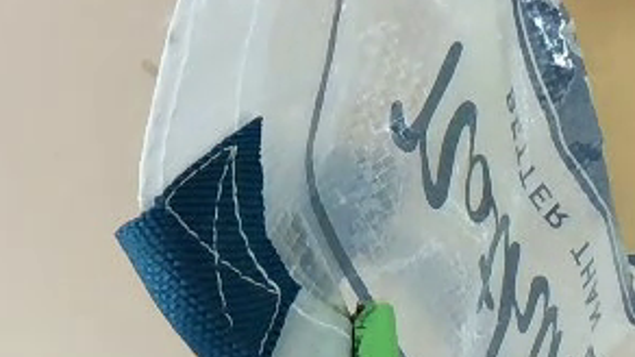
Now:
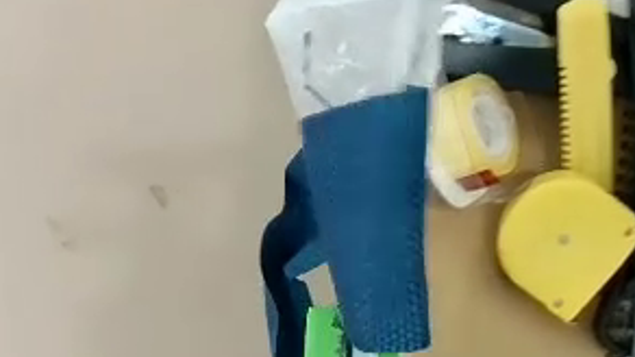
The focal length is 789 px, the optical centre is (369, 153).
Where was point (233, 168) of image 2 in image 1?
out of view
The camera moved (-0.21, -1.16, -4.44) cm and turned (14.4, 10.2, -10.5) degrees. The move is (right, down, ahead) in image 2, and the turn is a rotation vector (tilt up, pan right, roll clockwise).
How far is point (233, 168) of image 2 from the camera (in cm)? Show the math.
Same point in image 1: out of view, so can't triangulate
Depth ≈ 39.4 cm
